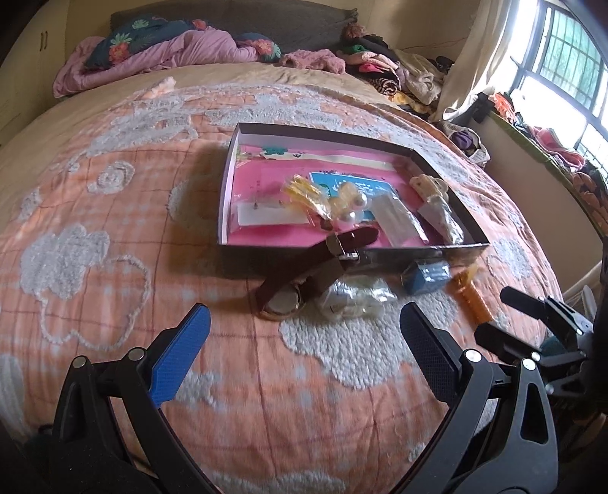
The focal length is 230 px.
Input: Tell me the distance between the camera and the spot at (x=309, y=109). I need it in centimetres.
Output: Around 50.7 cm.
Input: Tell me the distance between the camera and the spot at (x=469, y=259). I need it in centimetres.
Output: Around 23.4 cm.
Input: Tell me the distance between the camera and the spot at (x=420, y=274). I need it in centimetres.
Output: Around 19.1 cm.
